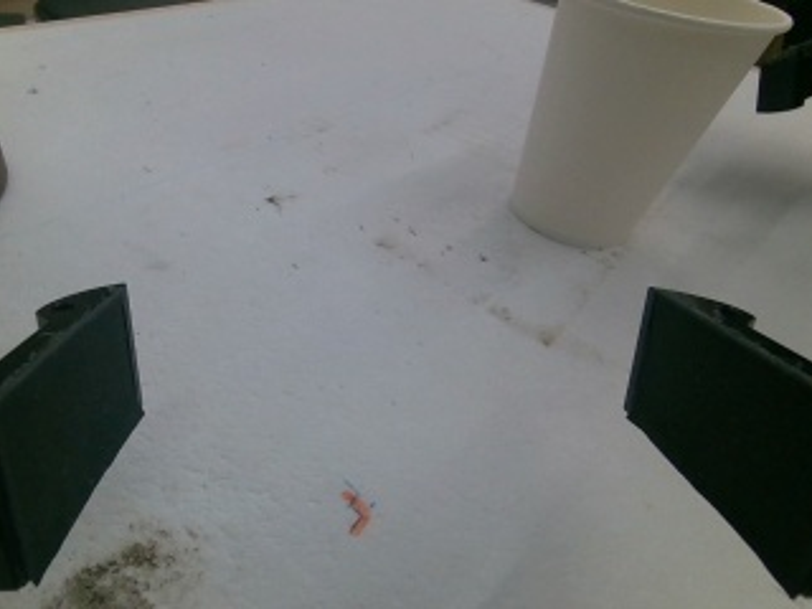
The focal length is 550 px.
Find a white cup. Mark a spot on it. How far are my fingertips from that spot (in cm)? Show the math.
Where the fingertips would meet: at (379, 340), depth ≈ 11.4 cm
White cup: at (648, 57), depth ≈ 17.4 cm
Forward = object depth - fingertip depth = 17.4 - 11.4 = 6.0 cm
Right of the fingertips ≈ 9.1 cm
Down from the fingertips ≈ -8.6 cm
Total distance = √(forward² + right² + down²) = √(6.0² + 9.1² + (-8.6)²) = 13.9 cm
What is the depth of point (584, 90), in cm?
19.2
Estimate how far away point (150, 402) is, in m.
0.15
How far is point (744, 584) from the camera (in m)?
0.13
